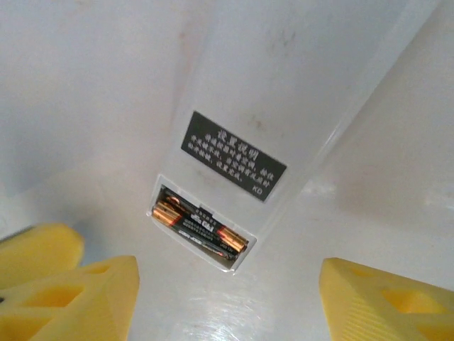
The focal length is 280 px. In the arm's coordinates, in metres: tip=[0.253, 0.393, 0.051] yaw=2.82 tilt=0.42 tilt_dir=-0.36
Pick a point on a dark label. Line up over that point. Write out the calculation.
Dark label: at (228, 154)
Where the gripper would land: (250, 235)
Gap right in the image: about -0.008 m
Gap up in the image: about 0.034 m
Image right, in the arm's axes = (cos(yaw), sin(yaw)) = (cos(2.82), sin(2.82)) = (-0.949, 0.316)
Image up, in the arm's axes = (-sin(yaw), cos(yaw)) = (-0.316, -0.949)
Move = gap right * image right + gap up * image up = -0.008 * (-0.949, 0.316) + 0.034 * (-0.316, -0.949) = (-0.003, -0.035) m
Goal = tip + move = (0.253, 0.393) + (-0.003, -0.035) = (0.250, 0.358) m
Length of the move = sqrt((-0.003)^2 + (-0.035)^2) = 0.035 m
Lined up before the move (within 0.02 m)? 0.035 >= 0.02, so no
